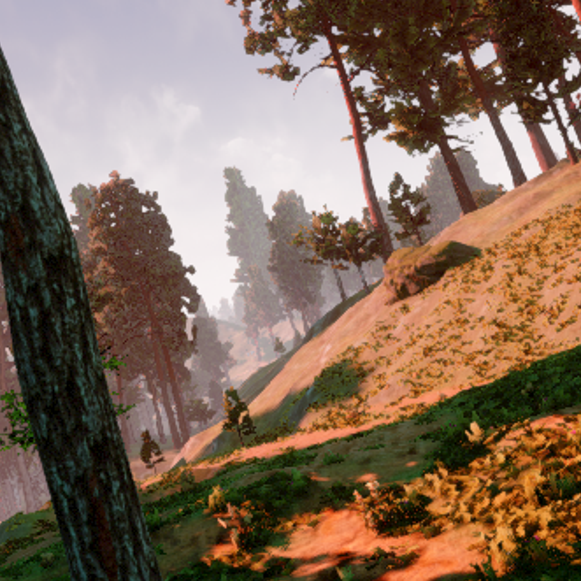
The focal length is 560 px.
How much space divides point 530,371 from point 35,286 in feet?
48.8

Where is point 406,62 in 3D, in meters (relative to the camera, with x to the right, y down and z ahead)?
(10.58, -21.95, 55.75)

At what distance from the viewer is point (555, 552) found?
21.4 ft

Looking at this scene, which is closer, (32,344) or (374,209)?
(32,344)

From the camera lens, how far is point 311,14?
5294cm

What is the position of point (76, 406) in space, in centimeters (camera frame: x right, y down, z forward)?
(-158, 85, 394)

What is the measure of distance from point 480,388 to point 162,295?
5809cm

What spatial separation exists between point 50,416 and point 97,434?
1.21 feet

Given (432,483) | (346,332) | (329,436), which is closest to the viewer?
(432,483)

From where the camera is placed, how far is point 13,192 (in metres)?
3.97

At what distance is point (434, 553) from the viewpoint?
758cm

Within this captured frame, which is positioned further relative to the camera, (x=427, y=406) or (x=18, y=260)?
(x=427, y=406)

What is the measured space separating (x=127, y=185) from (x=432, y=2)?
3921 centimetres

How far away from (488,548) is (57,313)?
5885 millimetres

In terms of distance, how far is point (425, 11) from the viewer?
55.5 m

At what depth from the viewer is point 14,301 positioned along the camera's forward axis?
12.9ft

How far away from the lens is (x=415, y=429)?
1622cm

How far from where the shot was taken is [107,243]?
67905mm

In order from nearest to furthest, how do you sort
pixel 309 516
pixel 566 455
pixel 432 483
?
pixel 566 455
pixel 432 483
pixel 309 516

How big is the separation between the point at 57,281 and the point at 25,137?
118cm

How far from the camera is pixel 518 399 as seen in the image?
47.9 ft

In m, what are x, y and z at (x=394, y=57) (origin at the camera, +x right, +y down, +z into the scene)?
(9.17, -21.86, 54.09)

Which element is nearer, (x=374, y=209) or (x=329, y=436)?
(x=329, y=436)
